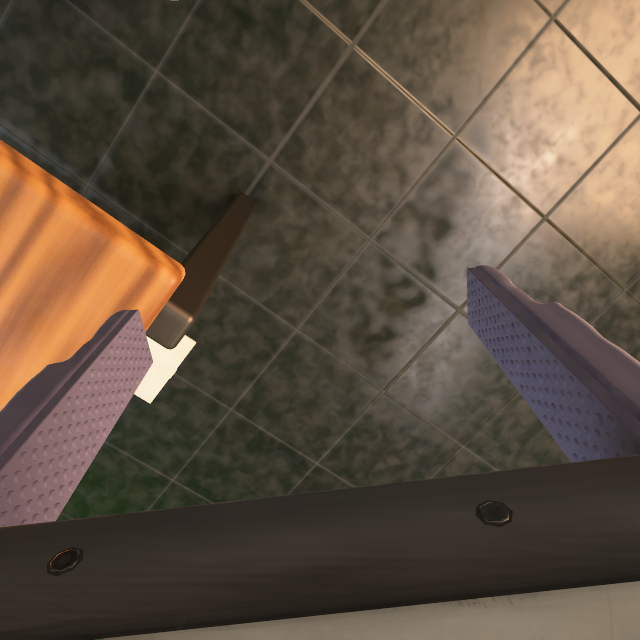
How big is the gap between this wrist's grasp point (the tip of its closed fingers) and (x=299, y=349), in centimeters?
116.3

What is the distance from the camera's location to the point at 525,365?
0.15 meters

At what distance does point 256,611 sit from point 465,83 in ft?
4.11

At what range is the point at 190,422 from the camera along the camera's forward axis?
1444 millimetres

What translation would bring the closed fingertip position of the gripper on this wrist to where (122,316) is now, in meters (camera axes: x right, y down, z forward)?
(-0.069, 0.000, -0.011)

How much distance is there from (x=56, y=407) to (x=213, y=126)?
1.13m

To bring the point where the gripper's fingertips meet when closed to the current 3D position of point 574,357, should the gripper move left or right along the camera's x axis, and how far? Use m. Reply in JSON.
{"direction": "right", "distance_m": 0.068}

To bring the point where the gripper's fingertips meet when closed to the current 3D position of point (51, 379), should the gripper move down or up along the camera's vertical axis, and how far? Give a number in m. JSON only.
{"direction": "down", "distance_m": 0.019}

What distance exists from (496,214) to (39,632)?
130.1cm

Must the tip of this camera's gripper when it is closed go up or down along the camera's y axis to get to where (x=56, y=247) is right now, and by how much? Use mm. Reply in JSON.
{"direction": "up", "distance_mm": 63}

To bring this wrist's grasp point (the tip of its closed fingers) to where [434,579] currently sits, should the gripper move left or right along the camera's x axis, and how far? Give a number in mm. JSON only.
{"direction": "right", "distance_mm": 19}

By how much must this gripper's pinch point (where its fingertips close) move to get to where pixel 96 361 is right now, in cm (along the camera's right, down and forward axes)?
(-6.5, 1.5, -4.4)

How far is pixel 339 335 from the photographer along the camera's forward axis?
53.35 inches

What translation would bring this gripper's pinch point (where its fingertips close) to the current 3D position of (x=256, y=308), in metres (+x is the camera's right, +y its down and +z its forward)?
(-0.156, -0.028, 1.114)

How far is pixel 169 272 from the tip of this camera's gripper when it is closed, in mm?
307

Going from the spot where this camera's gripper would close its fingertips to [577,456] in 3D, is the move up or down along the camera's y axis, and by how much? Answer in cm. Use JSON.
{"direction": "down", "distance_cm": 3.4}

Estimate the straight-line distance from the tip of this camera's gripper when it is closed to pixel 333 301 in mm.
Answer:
1113

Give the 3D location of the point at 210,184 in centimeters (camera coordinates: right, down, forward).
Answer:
(-25.4, -31.4, 120.5)

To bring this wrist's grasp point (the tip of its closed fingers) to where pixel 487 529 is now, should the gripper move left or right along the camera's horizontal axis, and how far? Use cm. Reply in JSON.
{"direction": "right", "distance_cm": 2.7}

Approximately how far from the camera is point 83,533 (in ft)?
0.25
